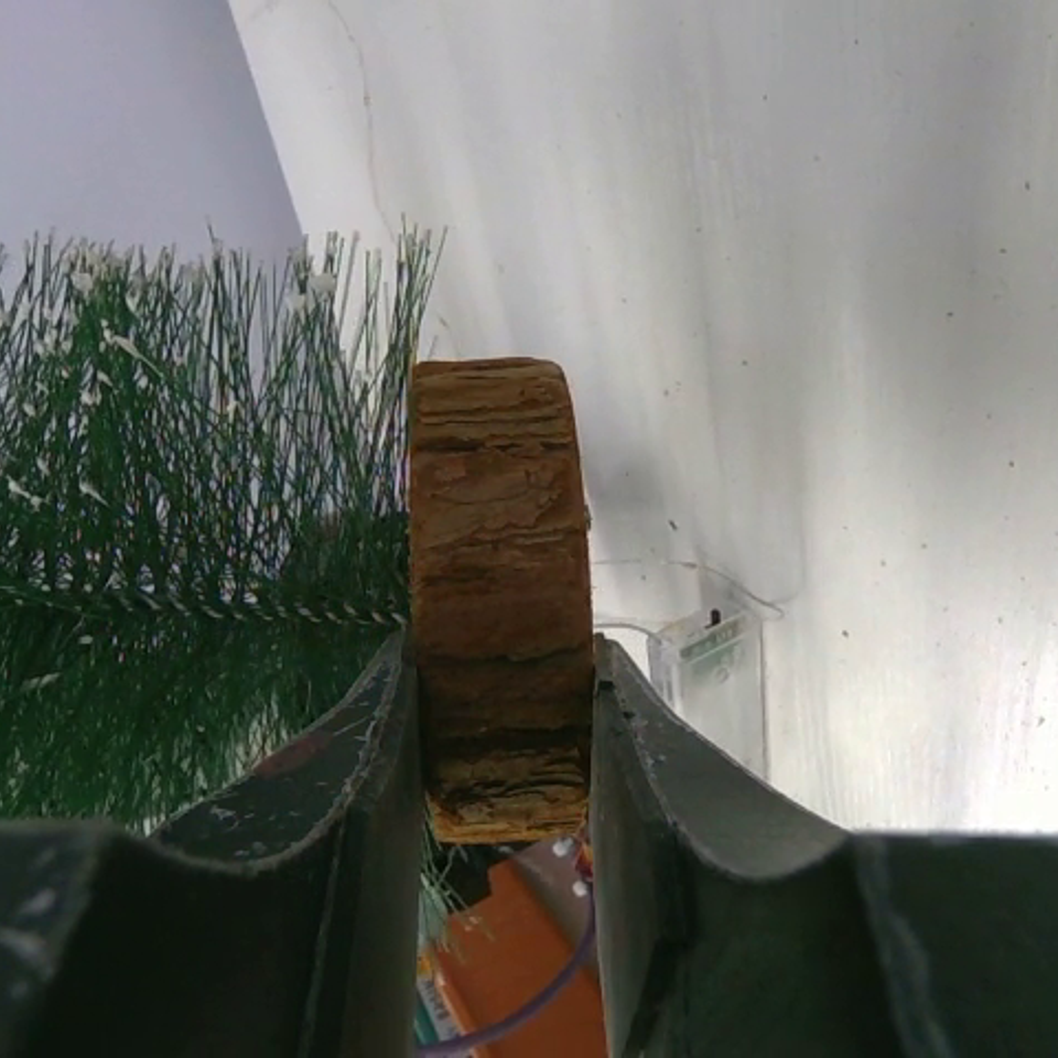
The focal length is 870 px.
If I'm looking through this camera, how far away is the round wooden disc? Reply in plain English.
Somewhere near 126 mm.

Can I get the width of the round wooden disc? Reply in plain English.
26 mm

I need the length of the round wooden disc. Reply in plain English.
Probably 78 mm.

